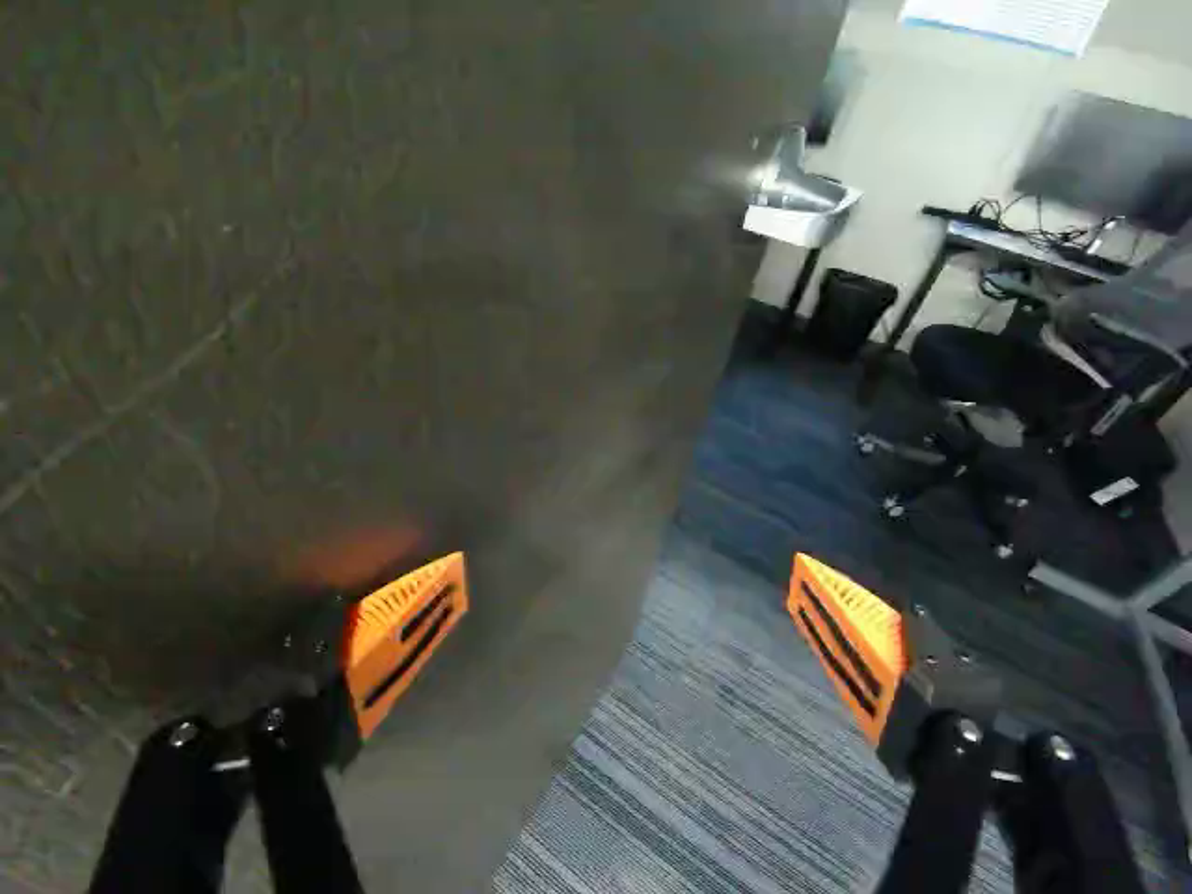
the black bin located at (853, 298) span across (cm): 31.4
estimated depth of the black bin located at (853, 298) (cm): 229.7
